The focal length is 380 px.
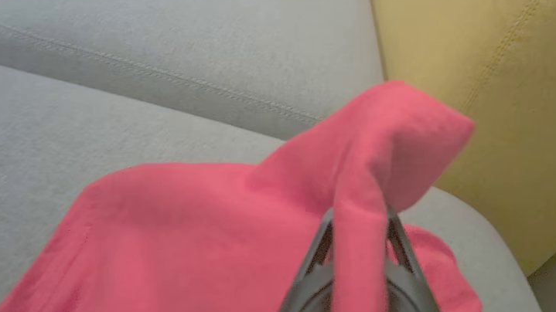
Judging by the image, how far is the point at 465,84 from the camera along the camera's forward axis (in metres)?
0.437

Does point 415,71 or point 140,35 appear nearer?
point 140,35

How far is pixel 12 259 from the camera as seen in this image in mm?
219

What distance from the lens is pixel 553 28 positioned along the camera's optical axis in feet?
1.182

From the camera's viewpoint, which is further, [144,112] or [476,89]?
[476,89]

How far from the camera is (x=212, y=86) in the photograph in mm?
512

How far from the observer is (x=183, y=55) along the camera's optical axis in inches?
20.65

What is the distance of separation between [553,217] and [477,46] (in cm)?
27.9

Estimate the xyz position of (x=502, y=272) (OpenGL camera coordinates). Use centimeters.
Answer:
(21.3, -11.1, -32.5)

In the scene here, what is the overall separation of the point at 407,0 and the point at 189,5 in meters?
0.449

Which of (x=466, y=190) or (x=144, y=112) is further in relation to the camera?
(x=466, y=190)

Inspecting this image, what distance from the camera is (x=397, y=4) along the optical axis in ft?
2.858

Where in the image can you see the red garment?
(359, 249)

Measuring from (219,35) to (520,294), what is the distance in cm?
49.5

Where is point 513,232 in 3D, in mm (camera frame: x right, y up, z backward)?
(347, -112, -506)

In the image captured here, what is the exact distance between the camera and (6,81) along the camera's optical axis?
1.200ft

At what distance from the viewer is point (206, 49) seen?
1.769 ft

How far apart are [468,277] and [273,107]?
319mm
